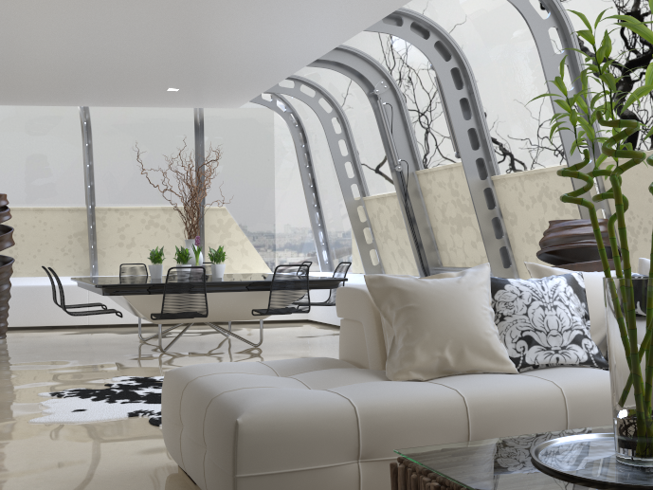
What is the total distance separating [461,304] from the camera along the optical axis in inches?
145

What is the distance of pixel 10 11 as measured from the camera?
6.52 metres

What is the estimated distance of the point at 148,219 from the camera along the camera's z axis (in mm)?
12273

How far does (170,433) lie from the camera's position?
3.90 m

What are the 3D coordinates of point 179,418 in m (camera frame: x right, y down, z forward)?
(-0.65, 0.77, 3.76)

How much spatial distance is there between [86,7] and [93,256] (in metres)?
6.45

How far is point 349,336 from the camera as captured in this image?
14.2 ft

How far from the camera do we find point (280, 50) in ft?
25.6

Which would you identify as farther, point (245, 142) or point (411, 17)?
point (245, 142)

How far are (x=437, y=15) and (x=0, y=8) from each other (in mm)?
3681

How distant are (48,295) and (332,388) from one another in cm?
922

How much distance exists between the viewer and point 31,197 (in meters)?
12.1

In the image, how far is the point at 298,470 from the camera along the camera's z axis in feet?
9.67

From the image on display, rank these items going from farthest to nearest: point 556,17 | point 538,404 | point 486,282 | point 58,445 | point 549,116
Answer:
point 549,116 > point 556,17 > point 58,445 > point 486,282 > point 538,404

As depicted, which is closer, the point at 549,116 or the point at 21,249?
the point at 549,116

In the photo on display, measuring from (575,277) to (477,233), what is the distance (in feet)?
14.8

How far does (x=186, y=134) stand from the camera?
1207 cm

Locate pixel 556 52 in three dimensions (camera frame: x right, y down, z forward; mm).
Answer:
(1865, -1558, 6735)

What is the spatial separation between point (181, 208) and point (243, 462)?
31.6ft

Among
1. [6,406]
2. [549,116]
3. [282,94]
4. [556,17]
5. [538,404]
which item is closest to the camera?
[538,404]

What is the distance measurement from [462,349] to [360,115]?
7.06 meters

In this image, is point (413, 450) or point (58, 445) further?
point (58, 445)

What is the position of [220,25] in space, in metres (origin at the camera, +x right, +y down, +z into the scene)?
(-0.87, -1.80, 6.91)
